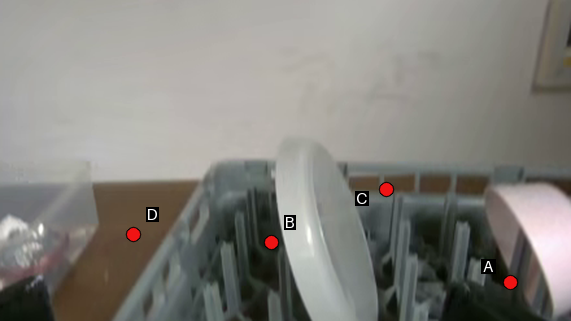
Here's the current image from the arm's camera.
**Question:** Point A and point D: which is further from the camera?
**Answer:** point D

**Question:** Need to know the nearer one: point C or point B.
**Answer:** point B

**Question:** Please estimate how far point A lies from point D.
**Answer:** 44.9 centimetres

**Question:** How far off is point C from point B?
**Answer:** 18.4 centimetres

